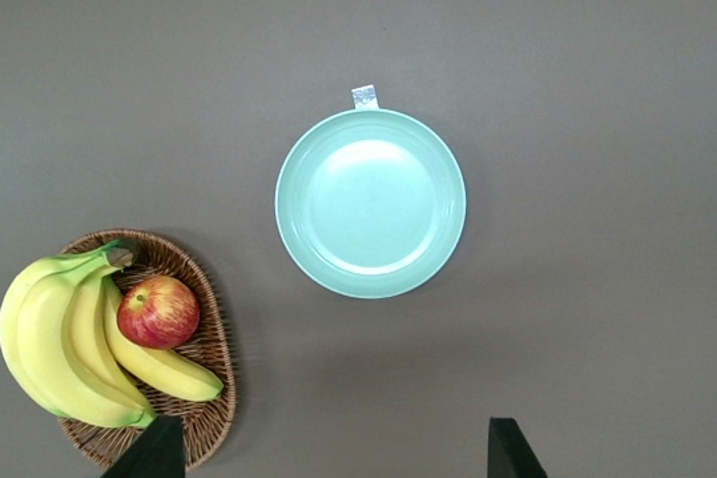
Question: Give a pixel on the plate, and its distance along the optical axis in millimeters. It may not be in the frame, in which case answer "can't see it".
Answer: (369,203), 552 millimetres

